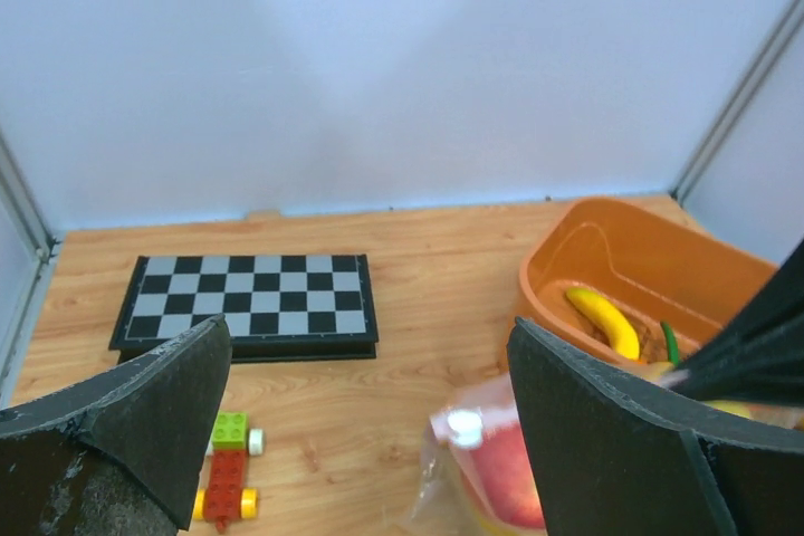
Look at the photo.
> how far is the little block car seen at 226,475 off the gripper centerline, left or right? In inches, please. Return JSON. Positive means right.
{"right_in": -5.7}
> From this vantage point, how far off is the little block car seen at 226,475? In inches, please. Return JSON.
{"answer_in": 18.5}
